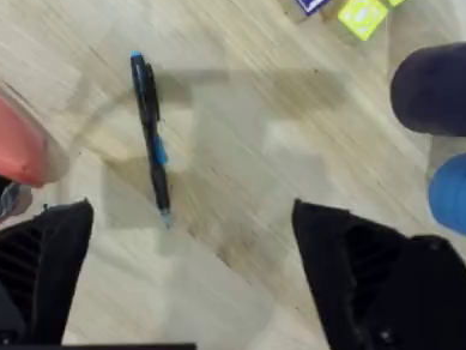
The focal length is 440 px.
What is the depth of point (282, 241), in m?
0.397
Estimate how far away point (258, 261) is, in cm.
39.8
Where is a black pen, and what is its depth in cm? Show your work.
Location: (143, 76)
Edge pixels: (139, 53), (170, 227)
Span in pixels = √((170 − 139)² + (227 − 53)²) = 177 px
Real span ≈ 14.7 cm
Depth = focal length × real span ÷ span in pixels = 440 × 14.7 ÷ 177 = 36.5 cm
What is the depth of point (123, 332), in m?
0.397
